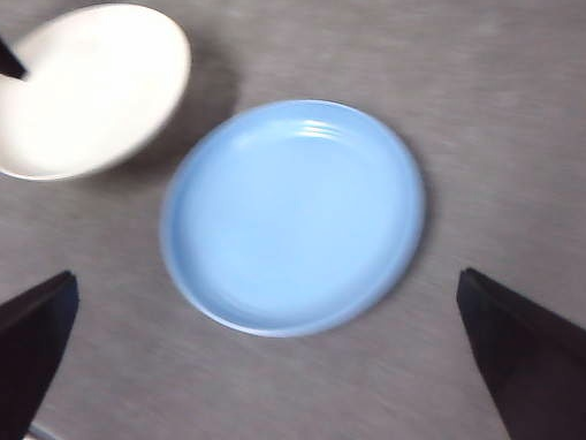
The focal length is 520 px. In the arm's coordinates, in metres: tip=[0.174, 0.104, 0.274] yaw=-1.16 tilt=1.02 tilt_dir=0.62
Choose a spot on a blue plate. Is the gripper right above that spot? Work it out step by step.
Blue plate: pixel (293, 220)
Where the gripper would land: (397, 439)
Offset right in the picture ≈ -0.060 m
Offset up in the picture ≈ 0.155 m
Picture right, in the arm's axes = (cos(yaw), sin(yaw)) = (cos(-1.16), sin(-1.16)) = (0.399, -0.917)
Picture up, in the arm's axes = (-sin(yaw), cos(yaw)) = (0.917, 0.399)
Move = offset right × picture right + offset up × picture up = -0.060 × (0.399, -0.917) + 0.155 × (0.917, 0.399) = (0.118, 0.117) m
New position = tip + move = (0.174, 0.104) + (0.118, 0.117) = (0.292, 0.221) m
Distance to move = √(0.118² + 0.117²) = 0.166 m
Lined up (within 0.02 m)? 0.166 ≥ 0.02, so no
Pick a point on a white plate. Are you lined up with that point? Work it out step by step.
White plate: pixel (103, 88)
Where the gripper would land: (397, 439)
Offset right in the picture ≈ -0.235 m
Offset up in the picture ≈ 0.303 m
Picture right, in the arm's axes = (cos(yaw), sin(yaw)) = (cos(-1.16), sin(-1.16)) = (0.399, -0.917)
Picture up, in the arm's axes = (-sin(yaw), cos(yaw)) = (0.917, 0.399)
Move = offset right × picture right + offset up × picture up = -0.235 × (0.399, -0.917) + 0.303 × (0.917, 0.399) = (0.184, 0.336) m
New position = tip + move = (0.174, 0.104) + (0.184, 0.336) = (0.358, 0.440) m
Distance to move = √(0.184² + 0.336²) = 0.383 m
Lined up (within 0.02 m)? 0.383 ≥ 0.02, so no
